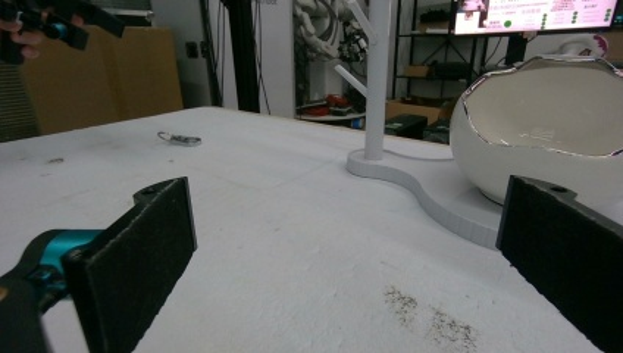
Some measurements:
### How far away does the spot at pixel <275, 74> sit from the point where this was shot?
2.52 m

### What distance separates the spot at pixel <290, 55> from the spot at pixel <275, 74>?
0.22 m

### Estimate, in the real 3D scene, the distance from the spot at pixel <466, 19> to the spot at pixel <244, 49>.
1.06 m

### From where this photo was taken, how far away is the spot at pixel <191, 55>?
2.29 m

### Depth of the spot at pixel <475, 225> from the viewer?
0.23 m

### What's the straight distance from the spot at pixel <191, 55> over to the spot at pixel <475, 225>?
2.46 m

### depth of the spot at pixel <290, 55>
2.59 m

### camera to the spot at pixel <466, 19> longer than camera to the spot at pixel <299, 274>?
yep

